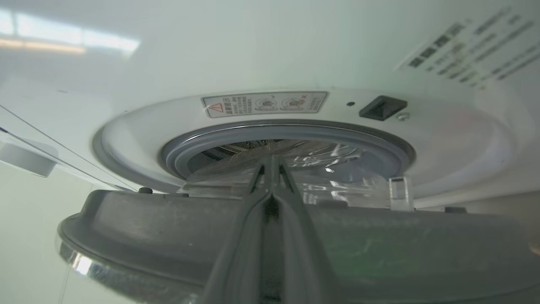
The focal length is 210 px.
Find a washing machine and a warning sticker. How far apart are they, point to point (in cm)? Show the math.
Washing machine: at (152, 88), depth ≈ 11.6 cm
Warning sticker: at (280, 101), depth ≈ 15.0 cm
Difference in the image plane ≈ 7.3 cm
Depth difference = 15.0 - 11.6 = 3.4 cm
Distance = √(difference in the image plane² + depth difference²) = √(7.3² + 3.4²) = 8.1 cm
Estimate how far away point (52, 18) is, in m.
0.078
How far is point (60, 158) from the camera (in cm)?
24.5
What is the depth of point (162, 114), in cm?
16.9
